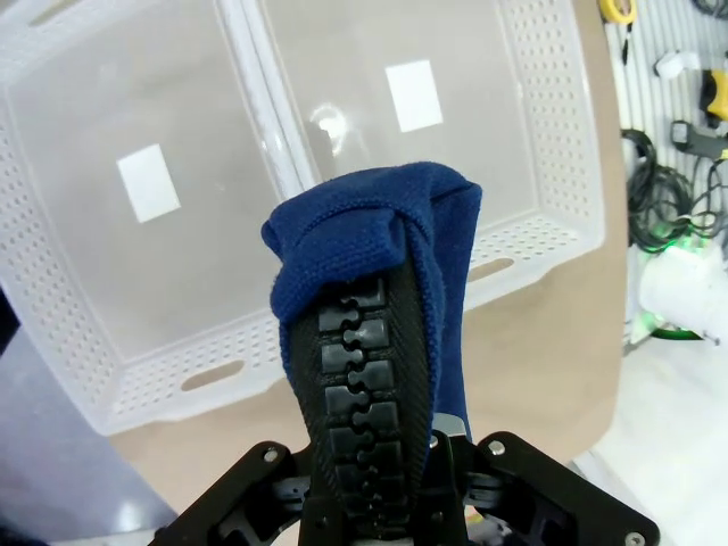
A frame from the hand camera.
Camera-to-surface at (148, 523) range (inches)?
62.3
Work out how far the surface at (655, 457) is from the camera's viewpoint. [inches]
47.1
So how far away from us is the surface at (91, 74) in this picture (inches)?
8.8
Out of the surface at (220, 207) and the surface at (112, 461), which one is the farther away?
surface at (112, 461)
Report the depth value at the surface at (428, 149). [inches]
12.2
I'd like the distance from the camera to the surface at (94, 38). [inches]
8.4
